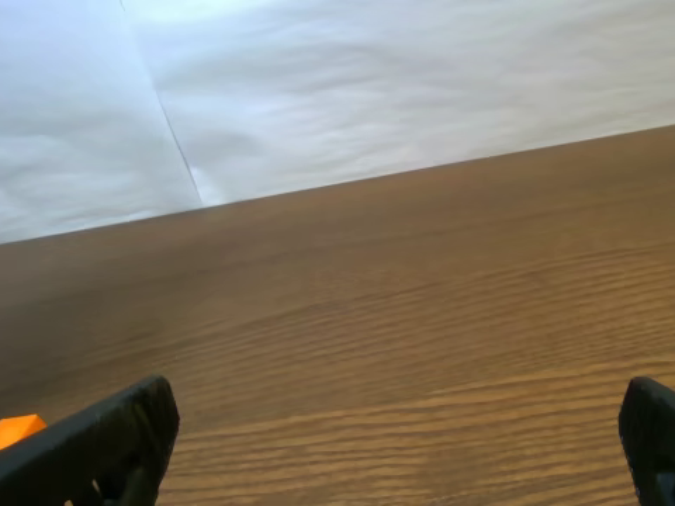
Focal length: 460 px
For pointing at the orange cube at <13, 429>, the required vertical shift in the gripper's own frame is down.
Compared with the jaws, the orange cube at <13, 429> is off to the left.
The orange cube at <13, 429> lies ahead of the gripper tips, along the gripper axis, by 5.5 inches.
